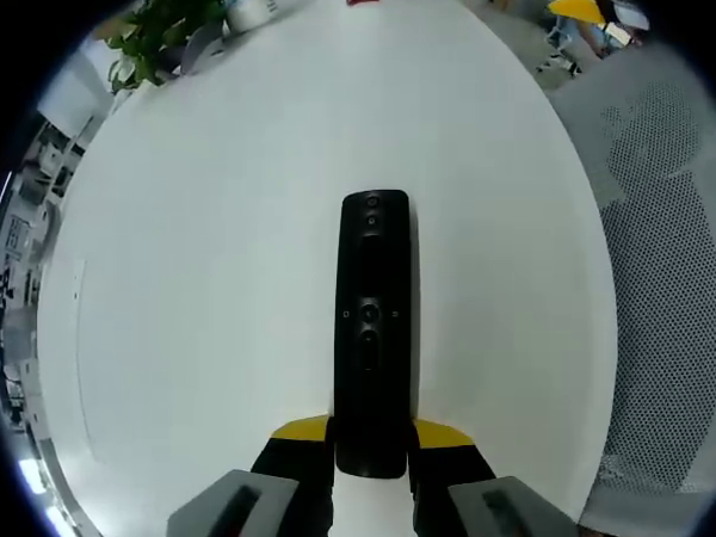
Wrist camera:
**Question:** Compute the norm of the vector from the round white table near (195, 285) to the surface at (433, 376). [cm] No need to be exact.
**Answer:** About 17 cm.

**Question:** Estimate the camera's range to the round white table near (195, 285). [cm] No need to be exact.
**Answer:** About 16 cm.

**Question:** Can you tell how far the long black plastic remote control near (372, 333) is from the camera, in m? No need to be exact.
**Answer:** About 0.11 m.

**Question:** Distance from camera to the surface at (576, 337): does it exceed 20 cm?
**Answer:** No.

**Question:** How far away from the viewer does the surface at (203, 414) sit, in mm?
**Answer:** About 132 mm.

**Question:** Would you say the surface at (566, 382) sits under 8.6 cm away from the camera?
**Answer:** No.

